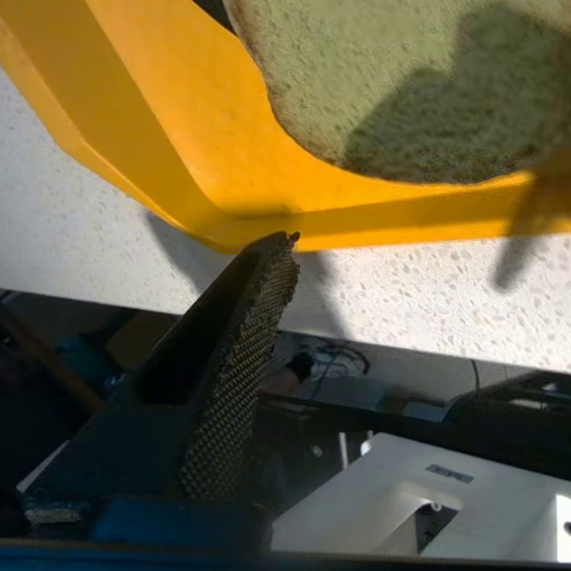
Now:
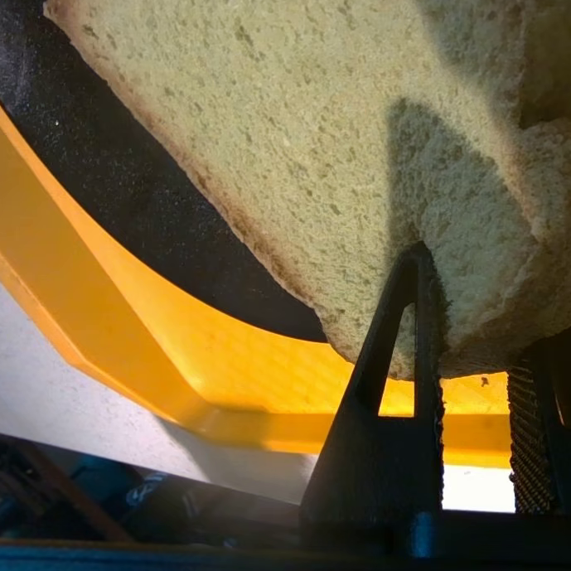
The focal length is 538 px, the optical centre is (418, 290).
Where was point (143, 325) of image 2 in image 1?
[151, 111]
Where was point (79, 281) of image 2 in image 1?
[79, 45]
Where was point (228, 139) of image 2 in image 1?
out of view
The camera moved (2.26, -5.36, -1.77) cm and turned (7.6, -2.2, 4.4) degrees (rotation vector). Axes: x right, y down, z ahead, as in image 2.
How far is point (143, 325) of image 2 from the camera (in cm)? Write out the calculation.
Same point in image 1: (151, 111)
Lens distortion: small
With the camera's turn undone = (151, 111) rotated by (-7.6, 2.2, -4.4) degrees = (175, 209)
Parallax in y = 209 − 325 = -116 px
Pixels from centre = 209 − 290 = -81 px
Depth = (focal length × move down − pixels from centre × move ahead) ÷ parallax = (538 × (-5.36) − (-81) × (-1.77)) ÷ (-116) = (-2883.68 − 143.37) ÷ (-116) = -3027.05 ÷ (-116) = 26.1 cm
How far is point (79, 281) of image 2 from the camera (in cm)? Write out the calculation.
Same point in image 1: (79, 45)
Lens distortion: small
With the camera's turn undone = (79, 45) rotated by (-7.6, 2.2, -4.4) degrees = (108, 155)
Parallax in y = 155 − 281 = -126 px
Pixels from centre = 155 − 290 = -135 px
Depth = (focal length × move down − pixels from centre × move ahead) ÷ parallax = (538 × (-5.36) − (-135) × (-1.77)) ÷ (-126) = (-2883.68 − 238.95) ÷ (-126) = -3122.63 ÷ (-126) = 24.8 cm
